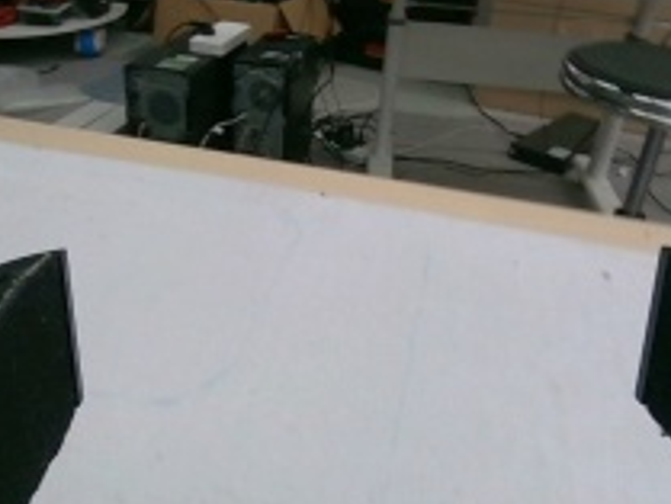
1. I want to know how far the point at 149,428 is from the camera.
~25.7 centimeters
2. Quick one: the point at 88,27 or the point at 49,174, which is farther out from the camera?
the point at 88,27
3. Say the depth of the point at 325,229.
~39.6 centimeters
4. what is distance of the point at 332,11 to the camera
~287.4 centimeters
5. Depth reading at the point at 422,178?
~204.3 centimeters
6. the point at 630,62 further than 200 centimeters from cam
no
